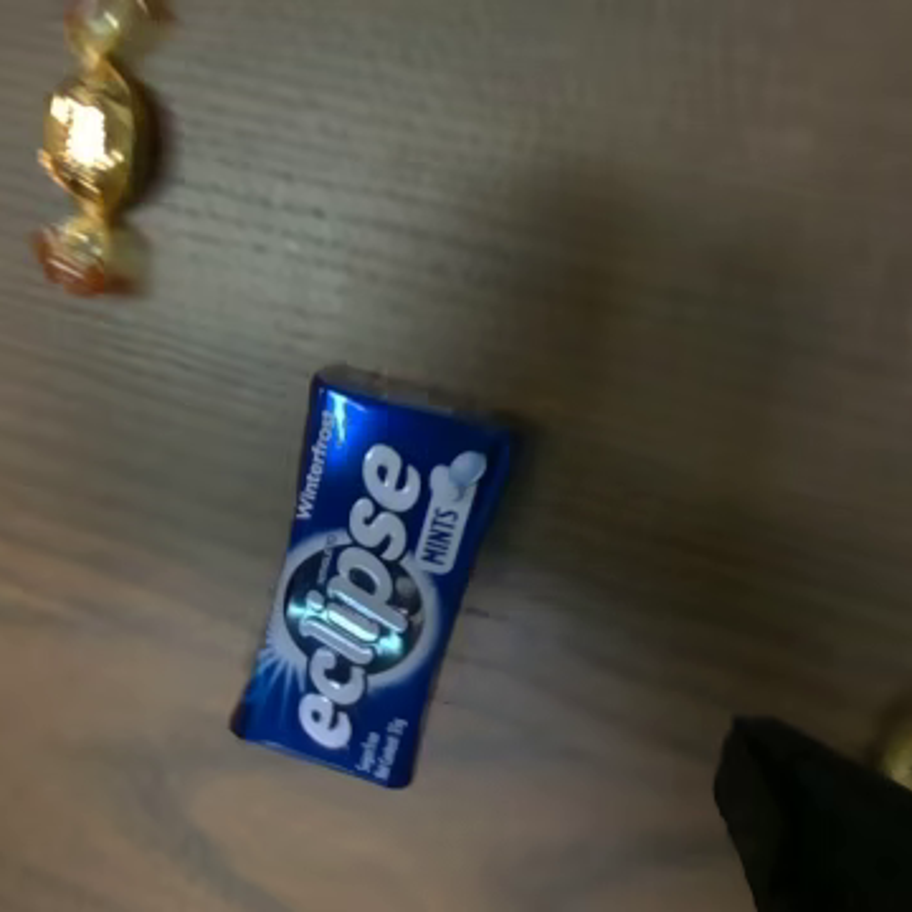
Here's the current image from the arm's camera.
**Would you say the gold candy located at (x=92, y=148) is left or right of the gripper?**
Left.

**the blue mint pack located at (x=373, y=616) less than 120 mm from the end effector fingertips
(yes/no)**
Yes

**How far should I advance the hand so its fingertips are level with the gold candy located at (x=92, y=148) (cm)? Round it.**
About 9 cm along the axis.

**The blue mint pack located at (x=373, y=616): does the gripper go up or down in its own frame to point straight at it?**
It's down.

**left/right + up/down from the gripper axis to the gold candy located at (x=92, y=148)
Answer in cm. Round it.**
The gripper should go 5 cm to the left and 5 cm up.

